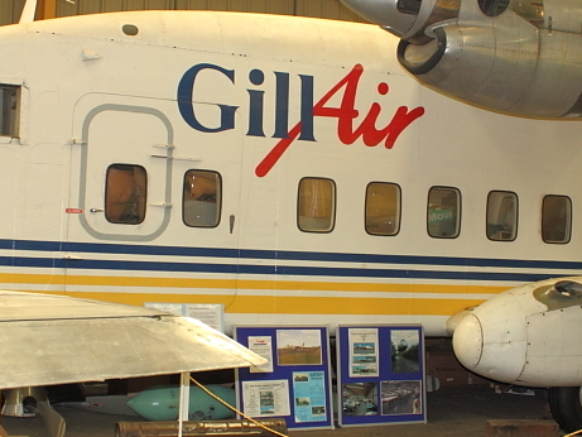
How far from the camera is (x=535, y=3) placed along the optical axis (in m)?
9.45

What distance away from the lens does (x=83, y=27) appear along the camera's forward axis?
9.53 metres

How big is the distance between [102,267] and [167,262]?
2.04 feet

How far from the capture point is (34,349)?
3987 millimetres

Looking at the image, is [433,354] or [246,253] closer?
[246,253]

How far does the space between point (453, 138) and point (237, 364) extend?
23.3 ft

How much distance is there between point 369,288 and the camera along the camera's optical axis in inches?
405

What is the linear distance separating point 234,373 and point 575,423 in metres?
3.70

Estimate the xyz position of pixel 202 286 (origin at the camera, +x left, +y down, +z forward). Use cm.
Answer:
(87, 67, 963)

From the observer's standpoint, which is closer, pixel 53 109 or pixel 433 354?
pixel 53 109

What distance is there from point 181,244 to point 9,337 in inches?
216

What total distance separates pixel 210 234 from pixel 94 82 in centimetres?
185

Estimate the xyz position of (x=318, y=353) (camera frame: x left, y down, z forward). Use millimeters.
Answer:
(-289, 1398, 10114)

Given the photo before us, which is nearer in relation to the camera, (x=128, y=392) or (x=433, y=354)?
(x=128, y=392)

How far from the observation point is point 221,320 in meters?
9.60

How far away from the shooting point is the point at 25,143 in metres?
9.14

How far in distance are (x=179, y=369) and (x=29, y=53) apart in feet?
20.2

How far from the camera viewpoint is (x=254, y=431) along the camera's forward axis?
9.23 metres

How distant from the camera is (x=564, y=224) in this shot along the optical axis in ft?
37.2

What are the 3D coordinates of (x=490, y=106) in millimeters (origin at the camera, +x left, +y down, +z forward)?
(-2019, -1131, 9827)

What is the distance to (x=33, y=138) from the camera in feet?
30.0
